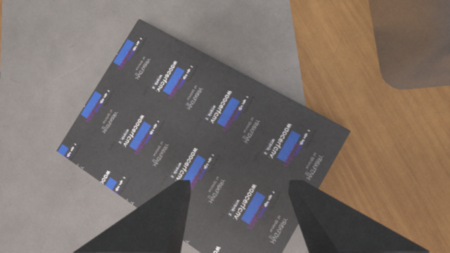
The book lies roughly 2 in from the fingertips.
The Euclidean distance from the gripper fingertips to the spot at pixel (x=432, y=150) is 6 in.
Measured in the wrist cam image, the spot at pixel (x=426, y=62)'s vertical distance from the end effector's aim line is 3 in up.
The spot at pixel (x=360, y=85) sits 5 in from the gripper's fingertips.
To bring the tool in line with the spot at pixel (x=426, y=62), nudge it right.
